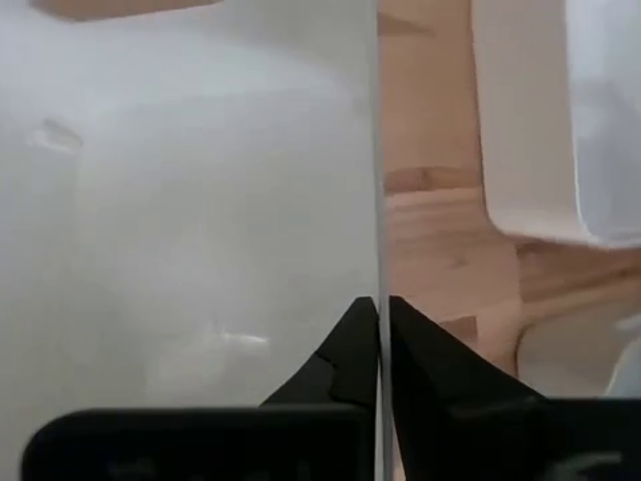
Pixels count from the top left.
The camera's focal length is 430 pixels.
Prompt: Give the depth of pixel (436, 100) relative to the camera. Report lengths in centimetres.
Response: 28.5 cm

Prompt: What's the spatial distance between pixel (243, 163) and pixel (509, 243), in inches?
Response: 7.7 in

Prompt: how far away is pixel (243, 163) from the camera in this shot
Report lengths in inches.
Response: 8.9 in

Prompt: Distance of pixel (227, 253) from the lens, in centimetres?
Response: 22.4 cm

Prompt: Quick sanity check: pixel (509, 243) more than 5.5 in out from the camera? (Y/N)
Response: Y

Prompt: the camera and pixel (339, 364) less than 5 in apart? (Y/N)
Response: Y

